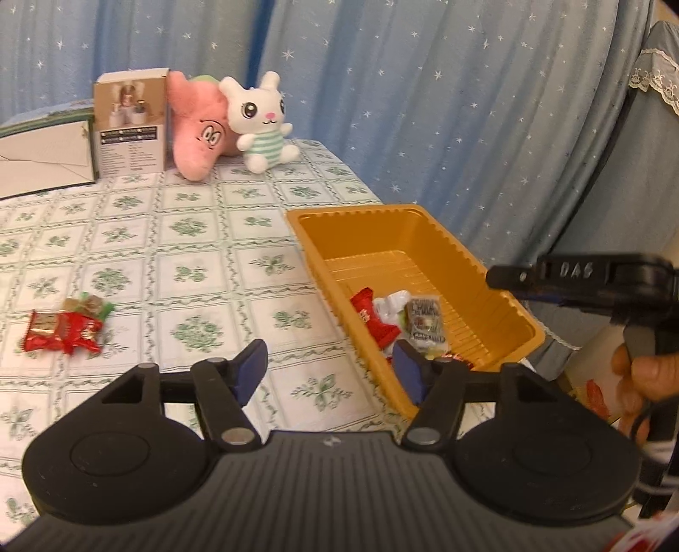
Operator: Looking at this photo, what's the depth of the white plush rabbit near [261, 123]?
Robot: 20.2 inches.
Operator: Depth estimate for the table near [190, 237], please.
Robot: 15.3 inches.
Operator: I'd like the distance from the camera to the orange tray near [429, 229].
Robot: 17.3 inches.
Operator: Find the distance between the pink plush near [198, 132] and the orange tray near [429, 229].
Robot: 16.7 inches.
Operator: Along the viewing direction, how far away is the small box near [129, 123]?
Robot: 16.8 inches.
Operator: For this photo, is the surface at [437, 267] or the surface at [282, 334] closer to the camera?
Robot: The surface at [282, 334].
Operator: depth of the dark label near [424, 325]
Robot: 13.0 inches.
Operator: How far is the pink plush near [198, 132] from me, looking through this camera?
Robot: 19.6 inches.
